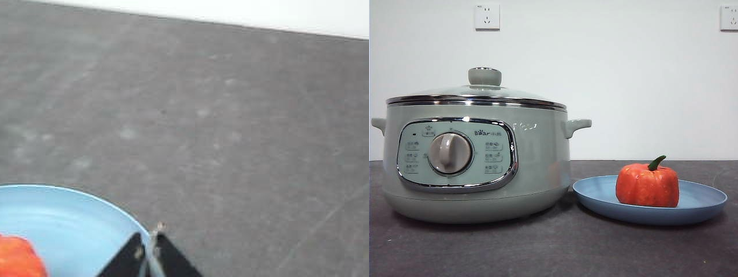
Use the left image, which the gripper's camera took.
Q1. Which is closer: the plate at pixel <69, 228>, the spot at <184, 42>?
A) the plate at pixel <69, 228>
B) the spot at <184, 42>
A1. A

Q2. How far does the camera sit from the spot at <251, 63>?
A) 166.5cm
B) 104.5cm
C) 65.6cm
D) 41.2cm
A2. C

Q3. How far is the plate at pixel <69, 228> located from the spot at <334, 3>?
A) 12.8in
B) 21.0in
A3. B

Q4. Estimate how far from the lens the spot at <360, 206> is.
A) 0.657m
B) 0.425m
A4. B

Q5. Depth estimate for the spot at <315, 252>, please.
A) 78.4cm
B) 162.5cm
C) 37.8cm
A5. C

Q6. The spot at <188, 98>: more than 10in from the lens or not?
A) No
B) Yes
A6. B

